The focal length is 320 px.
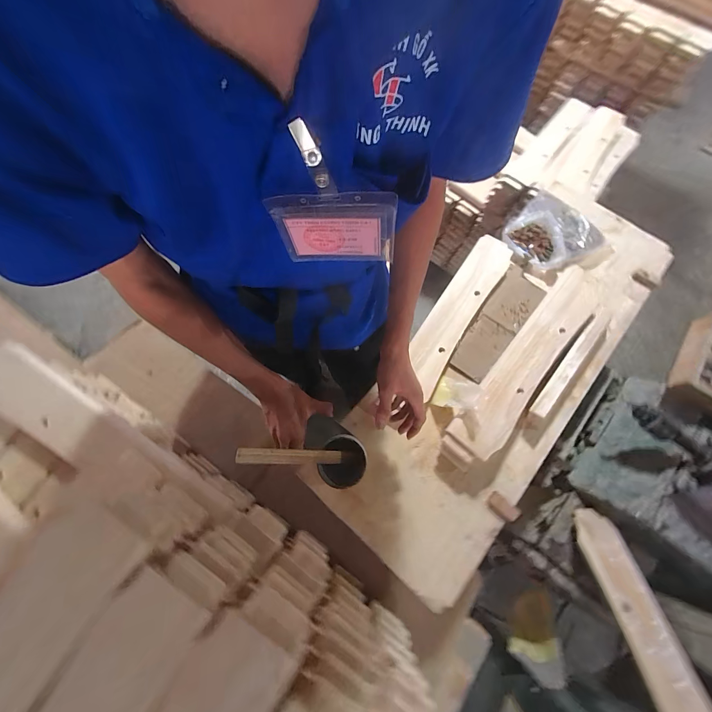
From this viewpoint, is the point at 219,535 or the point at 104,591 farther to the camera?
the point at 219,535

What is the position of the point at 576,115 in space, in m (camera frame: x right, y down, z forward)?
(0.733, -0.798, 1.054)

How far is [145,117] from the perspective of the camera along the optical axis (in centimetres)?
18.0

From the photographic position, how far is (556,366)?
24.18 inches

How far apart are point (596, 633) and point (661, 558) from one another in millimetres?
783

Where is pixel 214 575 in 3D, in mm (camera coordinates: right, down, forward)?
(-145, 224, 324)

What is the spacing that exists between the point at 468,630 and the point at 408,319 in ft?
1.973

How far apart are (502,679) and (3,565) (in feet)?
3.291

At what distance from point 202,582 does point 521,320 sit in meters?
0.701

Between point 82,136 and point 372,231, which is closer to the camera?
point 82,136

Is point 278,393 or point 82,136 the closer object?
point 82,136

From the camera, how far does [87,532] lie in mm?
313

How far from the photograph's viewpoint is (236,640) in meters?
0.283

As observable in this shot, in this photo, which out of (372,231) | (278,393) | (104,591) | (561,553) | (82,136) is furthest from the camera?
(561,553)

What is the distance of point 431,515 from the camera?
22.48 inches

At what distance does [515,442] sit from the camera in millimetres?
616

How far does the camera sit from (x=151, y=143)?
192 millimetres

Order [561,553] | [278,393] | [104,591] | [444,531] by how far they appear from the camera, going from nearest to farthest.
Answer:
1. [104,591]
2. [278,393]
3. [444,531]
4. [561,553]

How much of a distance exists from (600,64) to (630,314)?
1051mm

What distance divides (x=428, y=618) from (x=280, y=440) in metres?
0.452

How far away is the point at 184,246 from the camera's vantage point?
1.014 feet

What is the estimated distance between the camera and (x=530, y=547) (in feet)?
2.200

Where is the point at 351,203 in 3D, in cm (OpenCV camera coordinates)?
(-0.3, -11.3, 23.6)
